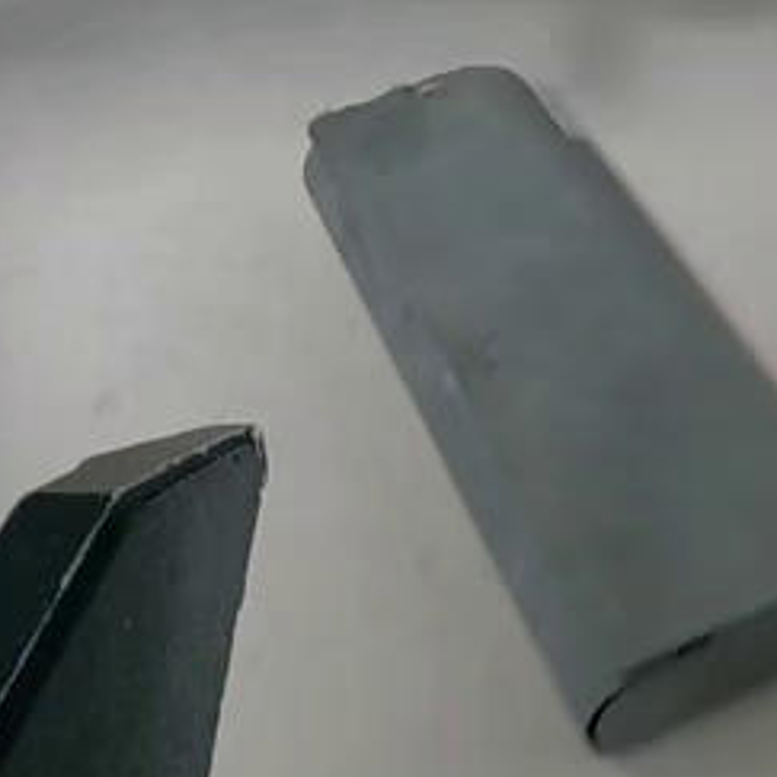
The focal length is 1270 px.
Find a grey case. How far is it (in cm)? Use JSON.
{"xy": [682, 545], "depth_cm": 20.4}
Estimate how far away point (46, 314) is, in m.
0.303
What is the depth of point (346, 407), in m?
0.275
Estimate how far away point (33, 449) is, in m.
0.279
